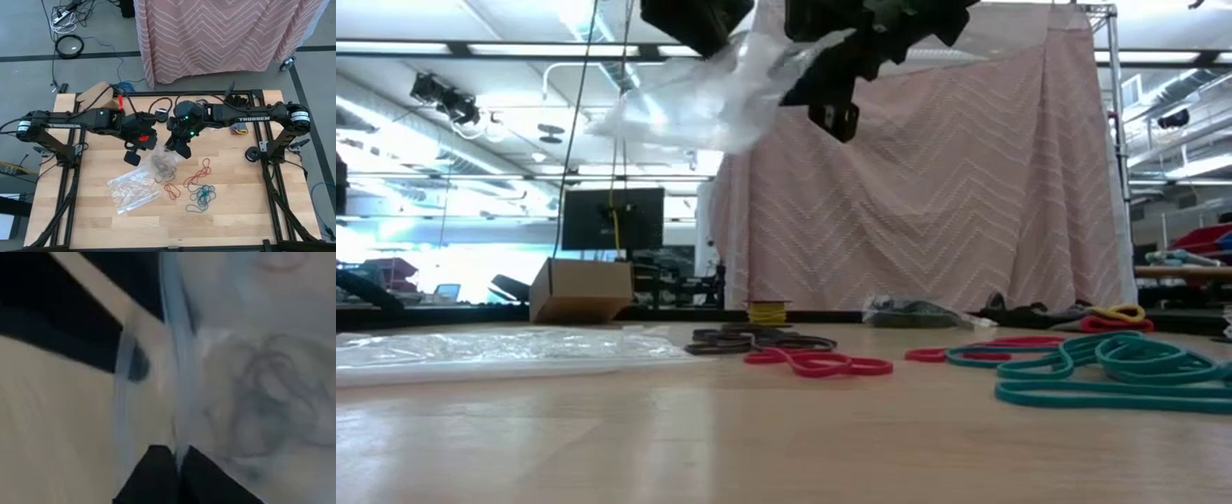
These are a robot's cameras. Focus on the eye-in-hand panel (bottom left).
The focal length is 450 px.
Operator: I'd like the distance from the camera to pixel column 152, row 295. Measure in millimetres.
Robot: approximately 119 millimetres
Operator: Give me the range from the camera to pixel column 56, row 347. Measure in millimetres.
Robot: approximately 131 millimetres
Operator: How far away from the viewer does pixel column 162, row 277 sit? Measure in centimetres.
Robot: approximately 12.0 centimetres
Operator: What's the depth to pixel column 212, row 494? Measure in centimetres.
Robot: approximately 7.8 centimetres
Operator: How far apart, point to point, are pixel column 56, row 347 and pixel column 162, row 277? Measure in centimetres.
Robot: approximately 3.8 centimetres
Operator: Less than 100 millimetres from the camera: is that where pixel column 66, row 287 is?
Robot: no
